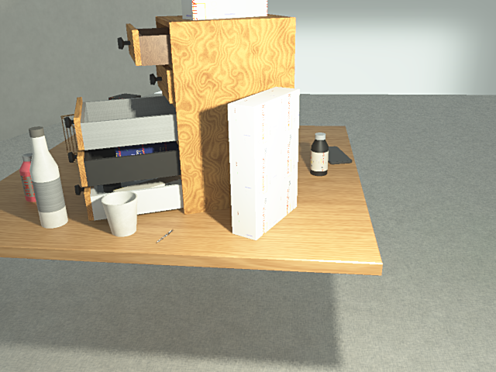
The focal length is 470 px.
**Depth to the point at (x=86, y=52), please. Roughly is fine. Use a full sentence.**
The point at (x=86, y=52) appears at a camera distance of 4.7 meters.

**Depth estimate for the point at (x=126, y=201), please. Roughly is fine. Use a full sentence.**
Along the camera's viewing axis, the point at (x=126, y=201) is 1.1 meters out.

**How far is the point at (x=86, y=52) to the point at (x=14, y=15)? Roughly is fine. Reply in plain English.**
Straight-line distance, the point at (x=86, y=52) to the point at (x=14, y=15): 0.8 meters.

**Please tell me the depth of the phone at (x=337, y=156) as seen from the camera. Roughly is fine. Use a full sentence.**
The camera is separated from the phone at (x=337, y=156) by 1.5 meters.

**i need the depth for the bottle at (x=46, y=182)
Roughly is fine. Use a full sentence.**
Seen from the camera, the bottle at (x=46, y=182) lies at a depth of 1.0 meters.

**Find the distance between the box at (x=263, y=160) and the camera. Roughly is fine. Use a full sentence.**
In camera coordinates, the box at (x=263, y=160) has a depth of 1.0 meters.

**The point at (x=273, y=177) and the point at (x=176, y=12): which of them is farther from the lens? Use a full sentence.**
Ranking the point at (x=273, y=177) and the point at (x=176, y=12) by depth, the farther comes out as the point at (x=176, y=12).

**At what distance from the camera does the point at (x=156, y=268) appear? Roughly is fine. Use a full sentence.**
Looking through the camera, the point at (x=156, y=268) is about 2.1 meters away.

